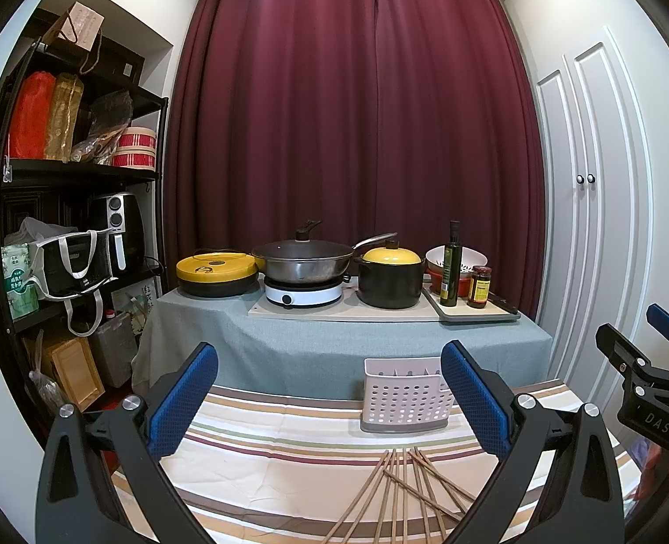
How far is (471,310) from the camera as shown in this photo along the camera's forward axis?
76.5 centimetres

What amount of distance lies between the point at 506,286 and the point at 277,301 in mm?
957

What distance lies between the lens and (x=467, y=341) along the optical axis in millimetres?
670

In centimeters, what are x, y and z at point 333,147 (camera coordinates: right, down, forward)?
(-0.2, -52.9, 107.1)

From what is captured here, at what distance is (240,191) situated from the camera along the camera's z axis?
3.658 ft

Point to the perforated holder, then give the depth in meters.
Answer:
[405,396], 0.446 meters

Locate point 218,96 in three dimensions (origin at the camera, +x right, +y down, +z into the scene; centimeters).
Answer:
(-54.0, -81.9, 99.2)

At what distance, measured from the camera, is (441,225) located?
1.113m

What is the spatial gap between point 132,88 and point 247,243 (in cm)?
86.4

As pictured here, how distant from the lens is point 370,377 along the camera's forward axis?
1.475 ft

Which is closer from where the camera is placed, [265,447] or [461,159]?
[265,447]

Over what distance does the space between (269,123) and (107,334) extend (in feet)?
3.429

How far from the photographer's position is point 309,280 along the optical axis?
77.6cm

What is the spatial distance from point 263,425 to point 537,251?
118.0 centimetres

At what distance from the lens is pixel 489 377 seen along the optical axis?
8.3 centimetres

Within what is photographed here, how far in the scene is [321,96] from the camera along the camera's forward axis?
0.990 m

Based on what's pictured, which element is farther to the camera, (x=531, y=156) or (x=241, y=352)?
(x=531, y=156)
